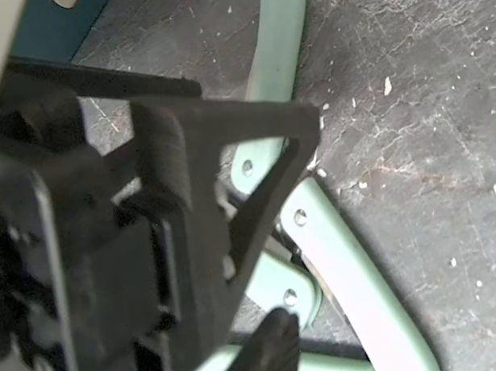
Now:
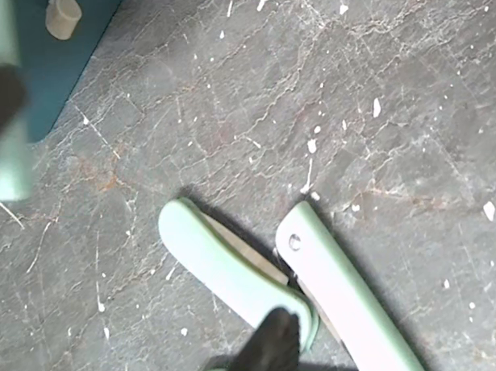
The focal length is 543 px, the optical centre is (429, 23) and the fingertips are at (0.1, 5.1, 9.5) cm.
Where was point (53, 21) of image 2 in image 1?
out of view
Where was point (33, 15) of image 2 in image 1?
out of view
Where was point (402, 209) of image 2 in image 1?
[411, 187]
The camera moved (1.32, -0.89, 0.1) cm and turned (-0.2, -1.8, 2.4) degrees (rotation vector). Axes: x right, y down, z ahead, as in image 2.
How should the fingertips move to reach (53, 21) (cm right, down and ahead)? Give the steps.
In image 1: out of view, so can't triangulate
Depth by eye ~ 26.8 cm
Right of the camera = (x - centre x) * depth / focal length = (53 - 429) * 26.8 / 543 = -18.6 cm
Down from the camera = (y - centre y) * depth / focal length = (21 - 23) * 26.8 / 543 = -0.1 cm
From the fingertips = (right, down, depth) - fingertips = (-18.6, -0.1, 26.8) - (0.1, 5.1, 9.5) = (-18.7, -5.2, 17.3) cm
Is that point where the fingertips would close? no
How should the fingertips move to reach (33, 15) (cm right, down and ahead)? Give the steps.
In image 1: out of view, so can't triangulate
Depth by eye ~ 26.9 cm
Right of the camera = (x - centre x) * depth / focal length = (33 - 429) * 26.9 / 543 = -19.6 cm
Down from the camera = (y - centre y) * depth / focal length = (15 - 23) * 26.9 / 543 = -0.4 cm
From the fingertips = (right, down, depth) - fingertips = (-19.6, -0.4, 26.9) - (0.1, 5.1, 9.5) = (-19.7, -5.5, 17.4) cm
Is that point where the fingertips would close? no
